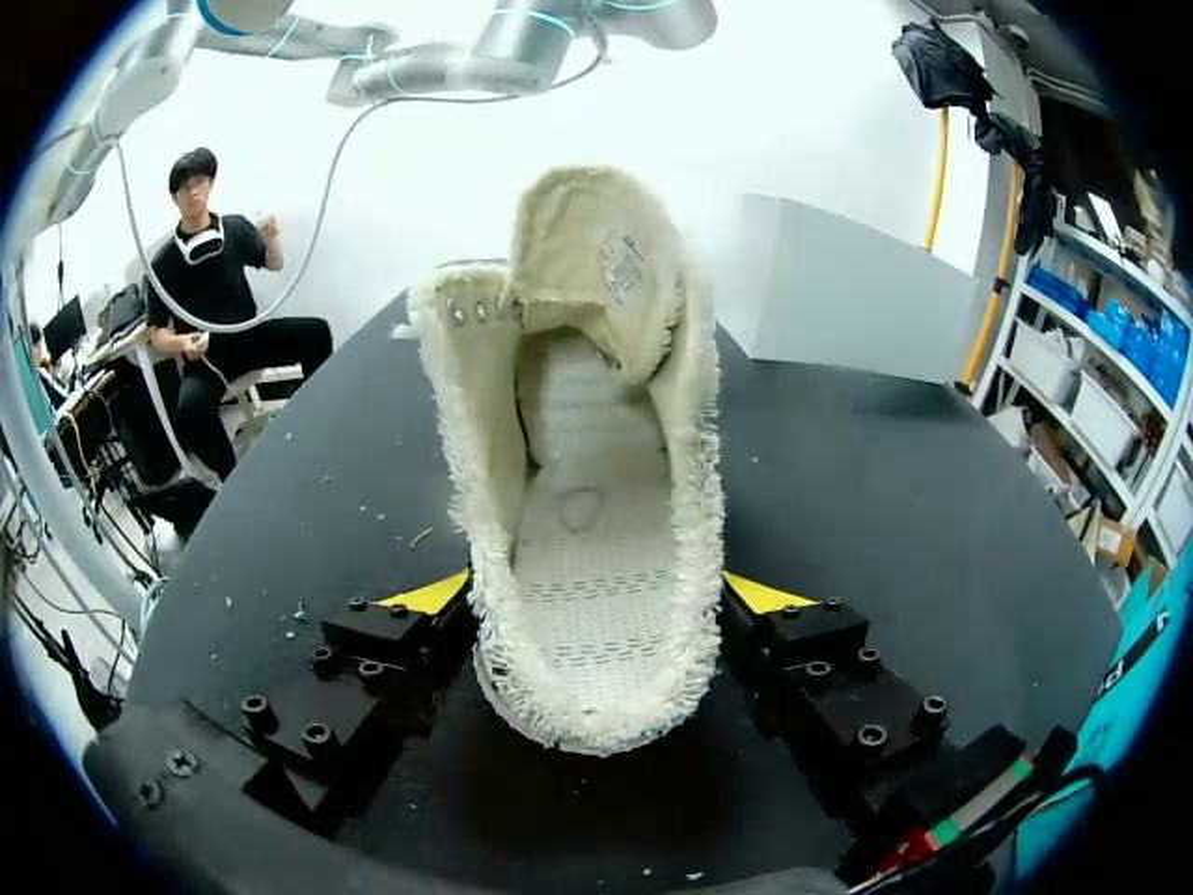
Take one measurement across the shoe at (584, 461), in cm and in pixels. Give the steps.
Real span ≈ 7.4 cm
Edges: (454, 487), (716, 435)
Apparent span = √((716 - 454)² + (487 - 435)²) = 267 px
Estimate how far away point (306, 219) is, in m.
1.03
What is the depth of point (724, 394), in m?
0.26
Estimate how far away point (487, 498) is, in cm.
10.2
